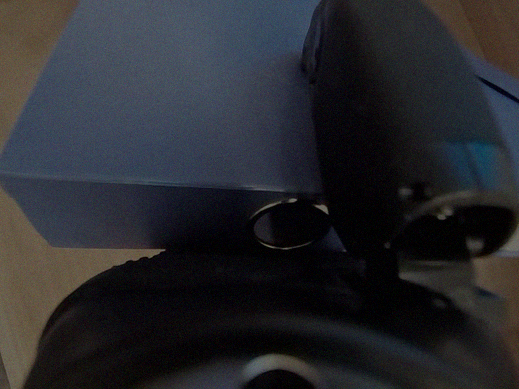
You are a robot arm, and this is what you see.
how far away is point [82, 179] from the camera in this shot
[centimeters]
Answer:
Around 7.5cm.
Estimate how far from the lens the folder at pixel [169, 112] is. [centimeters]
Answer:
Around 8.7cm.
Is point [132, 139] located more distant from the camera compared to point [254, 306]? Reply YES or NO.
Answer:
YES.
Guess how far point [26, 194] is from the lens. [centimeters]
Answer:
Around 8.0cm.
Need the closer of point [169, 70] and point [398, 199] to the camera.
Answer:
Point [398, 199].
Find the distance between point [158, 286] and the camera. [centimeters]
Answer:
Around 6.1cm.
